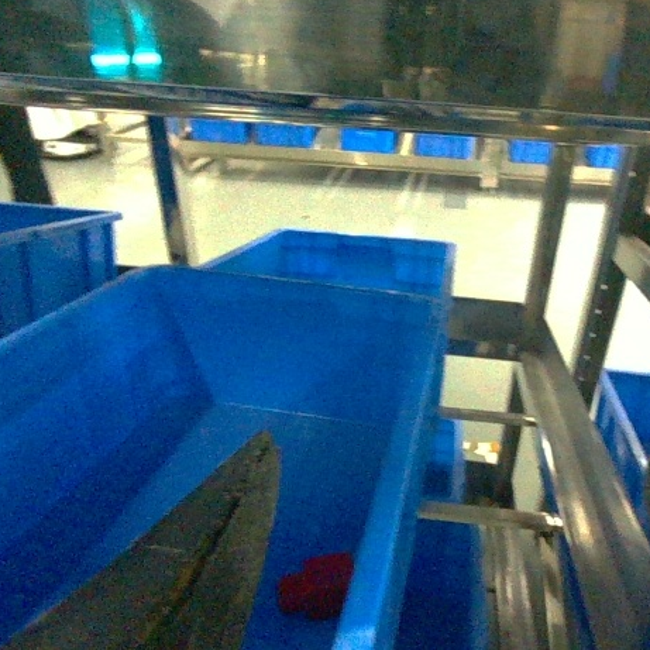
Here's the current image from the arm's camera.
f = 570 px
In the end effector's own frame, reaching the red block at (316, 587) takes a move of 74 millimeters left, 289 millimeters down and 175 millimeters forward.
